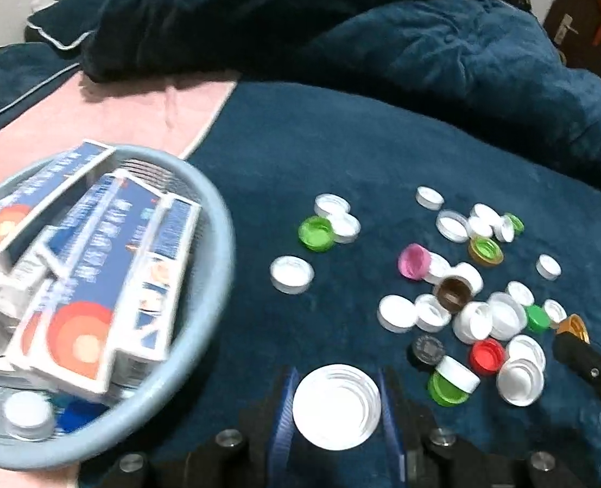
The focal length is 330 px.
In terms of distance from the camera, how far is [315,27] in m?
0.520

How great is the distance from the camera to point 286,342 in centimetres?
22.6

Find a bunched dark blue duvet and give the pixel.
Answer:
[396,39]

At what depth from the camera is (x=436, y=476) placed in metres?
0.057

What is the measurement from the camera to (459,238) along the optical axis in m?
0.328

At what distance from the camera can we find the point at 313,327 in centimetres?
23.7

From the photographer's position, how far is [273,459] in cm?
6.8

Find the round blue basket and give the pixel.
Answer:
(70, 453)

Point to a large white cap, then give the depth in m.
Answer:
(336,408), 0.099 m

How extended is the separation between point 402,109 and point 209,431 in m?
0.600

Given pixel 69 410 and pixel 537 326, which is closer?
pixel 69 410

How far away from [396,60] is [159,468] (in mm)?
664

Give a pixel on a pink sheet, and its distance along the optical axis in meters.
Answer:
[141, 109], 0.465 meters

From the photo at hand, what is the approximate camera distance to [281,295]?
9.96 inches

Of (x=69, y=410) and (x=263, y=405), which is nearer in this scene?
(x=263, y=405)

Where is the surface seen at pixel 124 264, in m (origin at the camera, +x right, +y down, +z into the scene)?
(-0.090, 0.007, 0.153)

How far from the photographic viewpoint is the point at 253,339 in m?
0.224

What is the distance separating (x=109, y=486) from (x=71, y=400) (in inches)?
5.73

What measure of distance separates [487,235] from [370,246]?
0.146m

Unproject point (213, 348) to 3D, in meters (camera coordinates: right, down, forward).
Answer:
(-0.061, 0.070, 0.215)

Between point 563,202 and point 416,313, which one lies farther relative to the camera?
point 563,202
